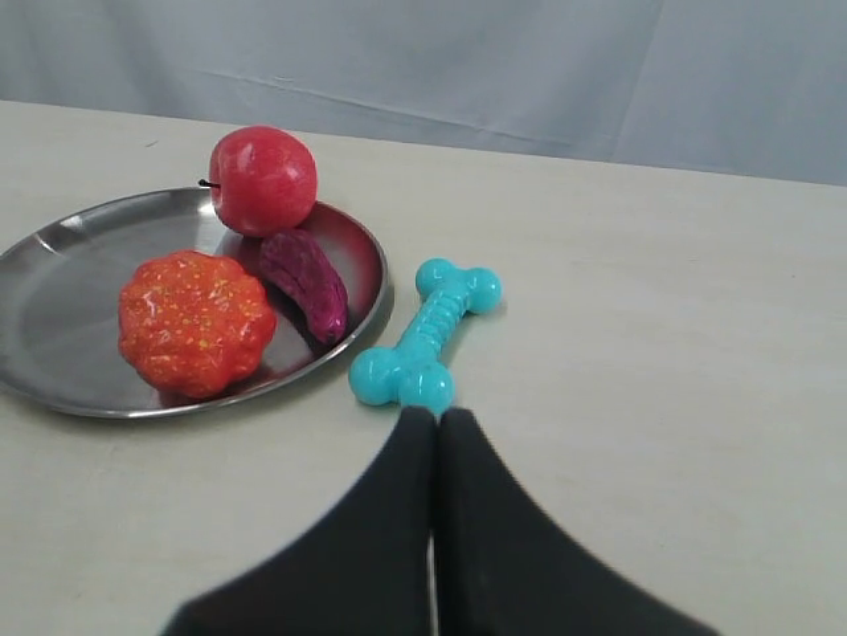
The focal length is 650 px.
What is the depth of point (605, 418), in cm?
36.7
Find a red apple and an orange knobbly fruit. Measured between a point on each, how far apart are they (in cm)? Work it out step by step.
Red apple: pixel (262, 178), depth ~ 46.1 cm
Orange knobbly fruit: pixel (195, 322), depth ~ 33.6 cm
Gap across the image ~ 9.6 cm
Depth gap = 46.1 - 33.6 = 12.5 cm
Distance = sqrt(gap across the image**2 + depth gap**2) = sqrt(9.6**2 + 12.5**2) = 15.8 cm
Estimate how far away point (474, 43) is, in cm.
96.3
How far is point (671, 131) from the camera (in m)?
0.978
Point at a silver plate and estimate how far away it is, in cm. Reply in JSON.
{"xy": [65, 285], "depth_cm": 43.9}
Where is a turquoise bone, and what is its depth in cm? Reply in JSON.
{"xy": [426, 330], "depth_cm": 38.3}
